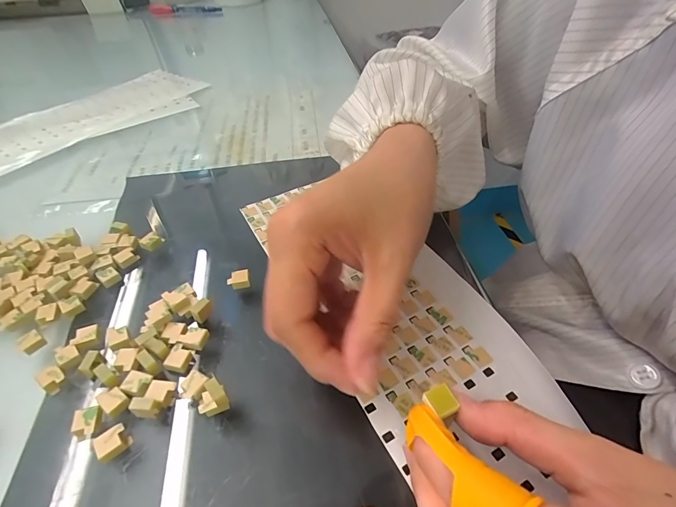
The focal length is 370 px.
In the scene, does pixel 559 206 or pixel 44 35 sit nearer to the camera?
pixel 559 206

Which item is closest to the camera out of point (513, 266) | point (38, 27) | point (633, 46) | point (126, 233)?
point (633, 46)

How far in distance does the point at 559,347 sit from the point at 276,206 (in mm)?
261

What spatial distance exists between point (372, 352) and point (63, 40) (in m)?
0.819

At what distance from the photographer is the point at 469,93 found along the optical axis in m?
0.256

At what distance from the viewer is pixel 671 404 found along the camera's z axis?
25.7 cm

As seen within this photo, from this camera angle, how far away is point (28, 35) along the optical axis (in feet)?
2.109

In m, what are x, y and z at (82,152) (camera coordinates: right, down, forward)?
(-0.235, -0.093, 0.343)

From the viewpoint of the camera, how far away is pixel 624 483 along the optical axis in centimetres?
11.4

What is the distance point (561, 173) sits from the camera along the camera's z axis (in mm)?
258

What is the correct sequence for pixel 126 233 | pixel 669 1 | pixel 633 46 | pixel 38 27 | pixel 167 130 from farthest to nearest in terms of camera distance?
pixel 38 27 > pixel 167 130 > pixel 126 233 > pixel 633 46 > pixel 669 1

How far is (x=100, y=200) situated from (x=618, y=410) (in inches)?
17.15

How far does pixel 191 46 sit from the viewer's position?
750 millimetres

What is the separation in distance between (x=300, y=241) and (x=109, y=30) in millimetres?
723

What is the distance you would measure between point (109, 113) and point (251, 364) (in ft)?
1.126

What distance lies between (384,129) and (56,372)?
211mm

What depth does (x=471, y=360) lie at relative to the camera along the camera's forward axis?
0.188m

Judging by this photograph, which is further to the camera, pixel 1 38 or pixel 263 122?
pixel 1 38

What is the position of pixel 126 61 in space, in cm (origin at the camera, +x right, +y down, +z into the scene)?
(-41.3, -37.4, 72.6)

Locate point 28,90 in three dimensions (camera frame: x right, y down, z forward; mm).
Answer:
(-613, -323, 737)

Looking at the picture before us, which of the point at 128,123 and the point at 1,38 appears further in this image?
the point at 1,38

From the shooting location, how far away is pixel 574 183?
25.3 centimetres

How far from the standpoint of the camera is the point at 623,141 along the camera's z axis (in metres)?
0.220
